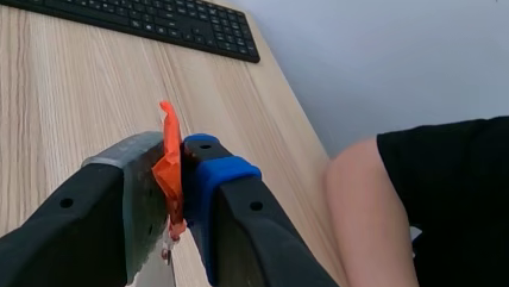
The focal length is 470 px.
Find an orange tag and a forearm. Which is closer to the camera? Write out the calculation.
Orange tag: at (167, 172), depth ≈ 11.5 cm
Forearm: at (370, 220), depth ≈ 52.5 cm
Compare the depths: 11.5 < 52.5
Closer: orange tag
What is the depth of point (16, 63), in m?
0.503
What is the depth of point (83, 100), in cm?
51.5
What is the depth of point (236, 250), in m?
0.088
